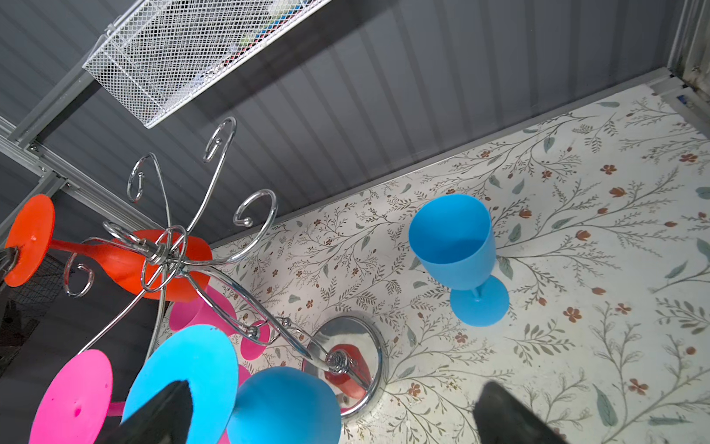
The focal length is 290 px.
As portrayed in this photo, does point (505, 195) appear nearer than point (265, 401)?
No

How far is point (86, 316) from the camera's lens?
65.5 centimetres

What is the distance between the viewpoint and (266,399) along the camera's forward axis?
0.21m

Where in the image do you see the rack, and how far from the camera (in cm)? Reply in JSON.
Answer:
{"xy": [352, 333], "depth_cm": 46.2}

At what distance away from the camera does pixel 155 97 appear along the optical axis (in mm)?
419

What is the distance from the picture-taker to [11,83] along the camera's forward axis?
0.54 metres

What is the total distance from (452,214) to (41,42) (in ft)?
2.42

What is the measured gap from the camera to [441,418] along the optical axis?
36.1cm

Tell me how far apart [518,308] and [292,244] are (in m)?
0.47

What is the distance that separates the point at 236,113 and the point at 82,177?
48.1 cm

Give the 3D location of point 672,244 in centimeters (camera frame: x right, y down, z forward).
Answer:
(35.7, 2.5, 35.9)

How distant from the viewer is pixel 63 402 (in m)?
0.20

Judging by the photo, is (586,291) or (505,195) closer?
(586,291)

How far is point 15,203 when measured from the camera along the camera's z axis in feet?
1.96

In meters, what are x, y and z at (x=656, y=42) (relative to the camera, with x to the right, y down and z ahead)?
(0.461, -0.257, 0.496)

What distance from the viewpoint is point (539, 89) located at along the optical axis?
54.7cm

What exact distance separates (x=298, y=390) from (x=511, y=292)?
311mm

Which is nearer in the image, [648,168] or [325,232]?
[648,168]
